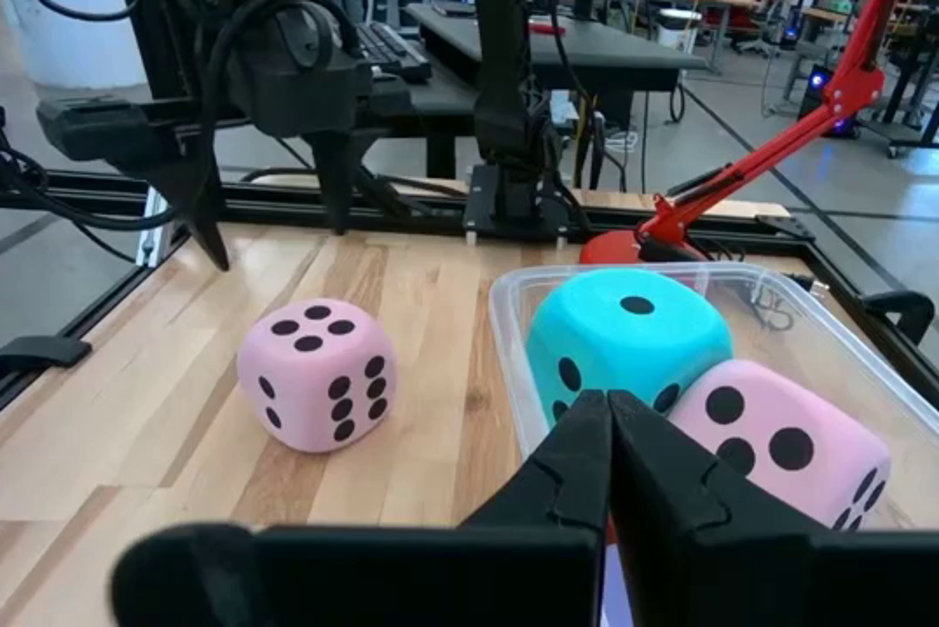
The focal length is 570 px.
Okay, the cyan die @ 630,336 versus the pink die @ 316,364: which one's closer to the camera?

cyan die

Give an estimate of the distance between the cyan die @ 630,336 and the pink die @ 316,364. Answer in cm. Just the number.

20.5

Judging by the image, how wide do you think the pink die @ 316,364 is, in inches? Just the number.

3.8

